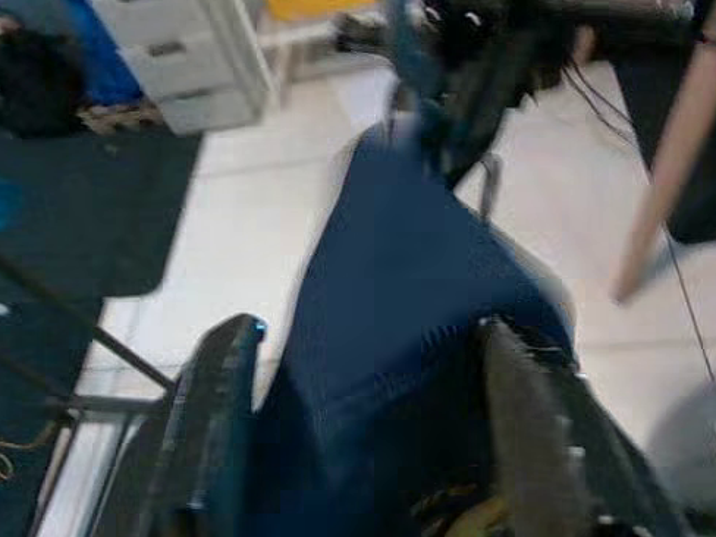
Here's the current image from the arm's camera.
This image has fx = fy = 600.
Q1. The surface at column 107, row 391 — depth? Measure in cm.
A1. 113.9 cm

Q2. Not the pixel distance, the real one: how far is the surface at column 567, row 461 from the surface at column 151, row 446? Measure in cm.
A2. 5.1 cm

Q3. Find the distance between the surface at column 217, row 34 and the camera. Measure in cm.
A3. 129.5 cm

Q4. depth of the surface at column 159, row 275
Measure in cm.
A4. 127.2 cm

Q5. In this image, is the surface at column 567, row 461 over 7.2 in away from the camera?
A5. no

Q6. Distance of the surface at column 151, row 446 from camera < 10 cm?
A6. yes

